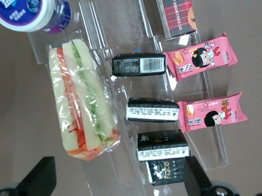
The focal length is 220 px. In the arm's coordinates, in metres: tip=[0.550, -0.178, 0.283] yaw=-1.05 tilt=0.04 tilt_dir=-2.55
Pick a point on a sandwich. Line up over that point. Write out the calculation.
Sandwich: at (83, 100)
Where the gripper would land: (129, 103)
Offset right in the image ≈ -0.041 m
Offset up in the image ≈ 0.027 m
Image right, in the arm's axes = (cos(yaw), sin(yaw)) = (cos(-1.05), sin(-1.05)) = (0.498, -0.867)
Image up, in the arm's axes = (-sin(yaw), cos(yaw)) = (0.867, 0.498)
Move = offset right * image right + offset up * image up = -0.041 * (0.498, -0.867) + 0.027 * (0.867, 0.498) = (0.003, 0.049) m
Target = tip + move = (0.550, -0.178) + (0.003, 0.049) = (0.553, -0.129) m
Distance to move = sqrt(0.003^2 + 0.049^2) = 0.049 m
Lined up before the move (within 0.02 m)? 0.049 >= 0.02, so no
